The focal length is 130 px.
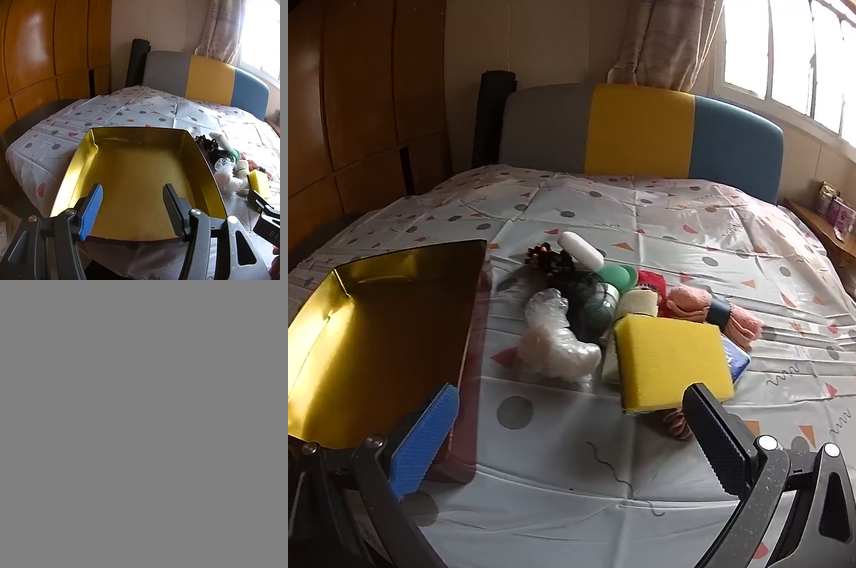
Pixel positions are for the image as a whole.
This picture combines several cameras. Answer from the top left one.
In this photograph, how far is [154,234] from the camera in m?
0.17

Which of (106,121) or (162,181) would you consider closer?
(162,181)

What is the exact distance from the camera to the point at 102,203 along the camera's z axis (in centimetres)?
21.8

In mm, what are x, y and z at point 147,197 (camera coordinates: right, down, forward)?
(15, 109, 237)

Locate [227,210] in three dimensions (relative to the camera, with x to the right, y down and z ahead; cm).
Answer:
(19.0, 14.4, 20.7)

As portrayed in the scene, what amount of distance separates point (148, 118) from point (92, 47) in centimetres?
103.6

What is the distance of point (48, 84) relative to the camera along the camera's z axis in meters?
0.72

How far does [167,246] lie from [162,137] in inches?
10.91

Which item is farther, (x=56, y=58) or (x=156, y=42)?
(x=156, y=42)

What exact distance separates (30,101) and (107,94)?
907 mm

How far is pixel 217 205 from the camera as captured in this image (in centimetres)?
18.0

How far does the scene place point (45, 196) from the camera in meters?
0.21

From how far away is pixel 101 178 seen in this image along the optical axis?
0.27 meters

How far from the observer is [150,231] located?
0.18m

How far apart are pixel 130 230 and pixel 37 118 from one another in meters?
0.69

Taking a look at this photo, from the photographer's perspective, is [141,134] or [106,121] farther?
[106,121]

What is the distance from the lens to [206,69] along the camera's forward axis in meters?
0.83
